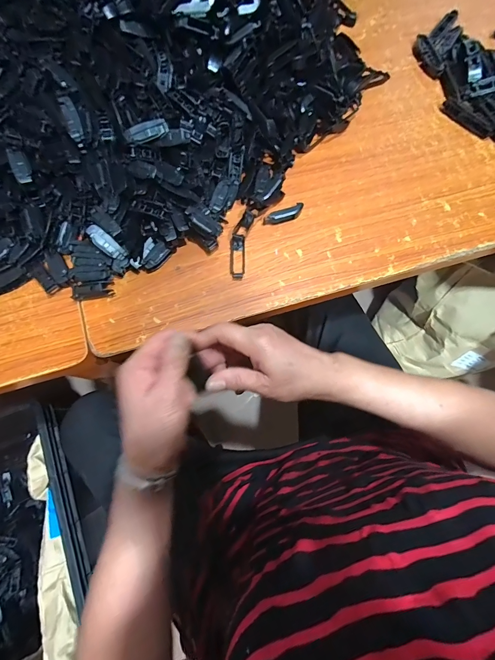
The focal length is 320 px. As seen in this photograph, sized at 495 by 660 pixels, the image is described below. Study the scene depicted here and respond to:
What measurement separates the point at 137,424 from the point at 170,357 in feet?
0.204

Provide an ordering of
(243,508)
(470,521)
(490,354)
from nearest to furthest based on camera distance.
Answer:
(470,521) → (243,508) → (490,354)

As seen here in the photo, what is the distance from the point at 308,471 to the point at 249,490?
0.087 meters

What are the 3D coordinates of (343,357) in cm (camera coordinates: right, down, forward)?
(9.8, 2.8, 32.3)

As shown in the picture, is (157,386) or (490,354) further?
(490,354)

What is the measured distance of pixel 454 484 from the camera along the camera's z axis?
244mm

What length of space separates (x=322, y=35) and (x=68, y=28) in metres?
0.349

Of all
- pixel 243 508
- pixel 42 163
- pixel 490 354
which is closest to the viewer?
pixel 42 163

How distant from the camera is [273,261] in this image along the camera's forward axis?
40.5 centimetres

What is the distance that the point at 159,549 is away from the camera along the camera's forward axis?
0.275 metres

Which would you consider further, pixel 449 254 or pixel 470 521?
pixel 449 254

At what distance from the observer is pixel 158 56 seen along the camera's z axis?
1.327ft

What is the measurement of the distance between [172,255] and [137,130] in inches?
5.61

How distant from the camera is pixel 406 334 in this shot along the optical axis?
853mm

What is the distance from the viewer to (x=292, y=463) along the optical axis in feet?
1.406

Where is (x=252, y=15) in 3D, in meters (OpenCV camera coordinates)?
(0.006, -0.395, 0.399)

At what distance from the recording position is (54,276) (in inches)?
14.78

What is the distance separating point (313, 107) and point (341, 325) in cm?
31.6

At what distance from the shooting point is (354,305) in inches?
22.18

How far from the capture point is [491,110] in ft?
1.463

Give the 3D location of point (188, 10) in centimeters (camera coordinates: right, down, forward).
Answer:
(-7.2, -38.8, 38.6)

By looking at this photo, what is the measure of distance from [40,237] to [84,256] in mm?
49

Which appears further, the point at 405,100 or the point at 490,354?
the point at 490,354
